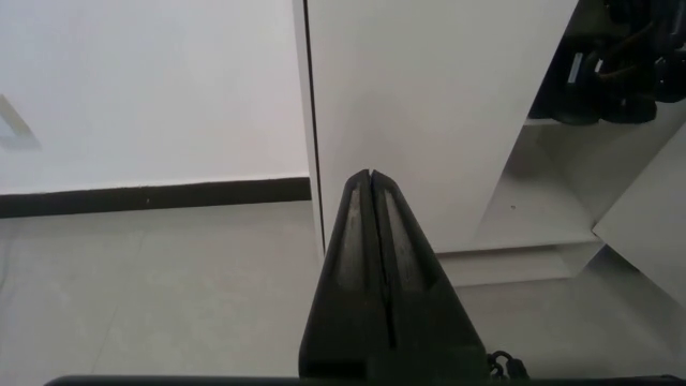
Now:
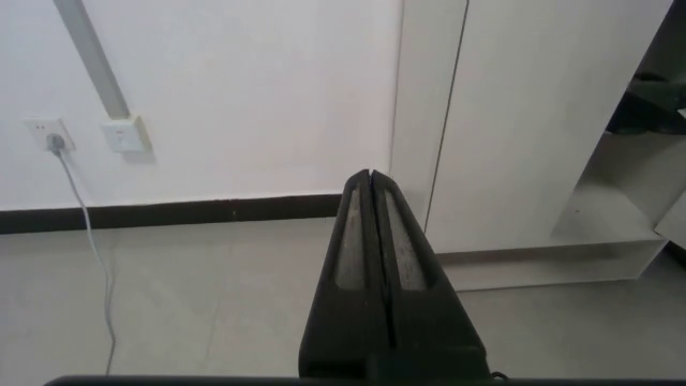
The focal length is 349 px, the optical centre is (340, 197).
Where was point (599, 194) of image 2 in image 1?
[543, 186]
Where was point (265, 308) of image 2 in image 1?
[165, 309]
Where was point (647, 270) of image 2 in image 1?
[592, 268]
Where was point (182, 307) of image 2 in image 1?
[77, 307]
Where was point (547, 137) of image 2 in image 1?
[445, 136]
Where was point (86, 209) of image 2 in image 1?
out of view
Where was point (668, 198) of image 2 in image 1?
[611, 197]
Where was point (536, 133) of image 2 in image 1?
[429, 131]
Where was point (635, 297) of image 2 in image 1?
[573, 299]
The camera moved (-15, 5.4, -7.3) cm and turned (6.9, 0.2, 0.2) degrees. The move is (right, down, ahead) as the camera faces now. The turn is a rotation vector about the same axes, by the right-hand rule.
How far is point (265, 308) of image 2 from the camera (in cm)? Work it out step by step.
Same point in image 1: (165, 309)
Lens distortion: small
Corrected for the turn = (165, 309) rotated by (-6.9, -0.2, -0.2) degrees = (155, 358)
Shift in x = 155 − 265 = -110 px
Pixels from centre = 155 − 340 = -185 px
Depth = (focal length × move right − pixels from centre × move ahead) ÷ shift = (349 × (-15) − (-185) × (-7.3)) ÷ (-110) = (-5235 − 1350.5) ÷ (-110) = -6585.5 ÷ (-110) = 59.9 cm
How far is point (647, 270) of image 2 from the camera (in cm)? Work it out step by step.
Same point in image 1: (592, 268)
Lens distortion: too large to triangulate
Depth by eye ≈ 65.5 cm
